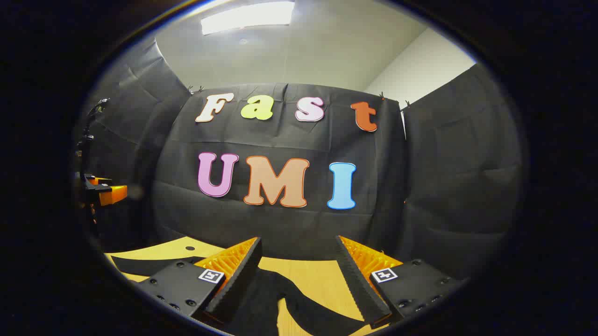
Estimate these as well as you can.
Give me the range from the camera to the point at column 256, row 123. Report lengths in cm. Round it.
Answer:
approximately 104 cm
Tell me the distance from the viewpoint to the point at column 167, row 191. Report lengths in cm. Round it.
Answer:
approximately 91 cm
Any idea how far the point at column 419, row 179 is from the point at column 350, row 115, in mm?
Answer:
approximately 733 mm
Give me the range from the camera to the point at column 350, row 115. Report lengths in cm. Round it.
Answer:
approximately 104 cm
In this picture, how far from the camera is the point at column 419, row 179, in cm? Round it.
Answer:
approximately 79 cm
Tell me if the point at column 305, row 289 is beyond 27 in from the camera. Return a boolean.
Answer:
false
